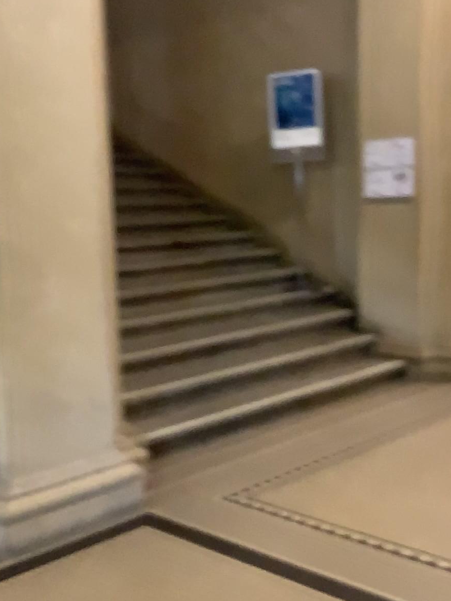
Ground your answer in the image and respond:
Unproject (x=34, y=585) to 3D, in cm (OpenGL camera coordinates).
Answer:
(-72, -108, -310)

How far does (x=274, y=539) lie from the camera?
3.46m

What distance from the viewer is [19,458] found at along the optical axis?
3.48 m

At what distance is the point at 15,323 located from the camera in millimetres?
3412

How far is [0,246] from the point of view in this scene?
3.35m

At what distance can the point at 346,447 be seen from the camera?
4682 millimetres

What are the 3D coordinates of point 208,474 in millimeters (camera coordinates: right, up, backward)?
(-90, -913, -4338)

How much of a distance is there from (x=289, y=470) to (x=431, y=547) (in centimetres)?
113

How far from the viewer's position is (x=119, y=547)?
343cm

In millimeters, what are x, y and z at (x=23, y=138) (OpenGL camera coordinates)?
(-815, 650, -3378)

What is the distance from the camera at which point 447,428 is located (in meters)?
4.97

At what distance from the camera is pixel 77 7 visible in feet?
11.8

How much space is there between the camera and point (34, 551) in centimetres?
336
